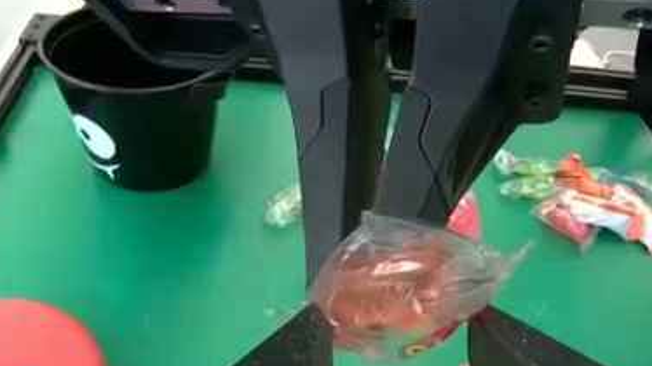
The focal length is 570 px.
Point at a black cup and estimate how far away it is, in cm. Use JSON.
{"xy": [143, 103], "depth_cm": 42.2}
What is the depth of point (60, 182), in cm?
49.6
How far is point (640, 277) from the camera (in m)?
0.516
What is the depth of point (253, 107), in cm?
60.9
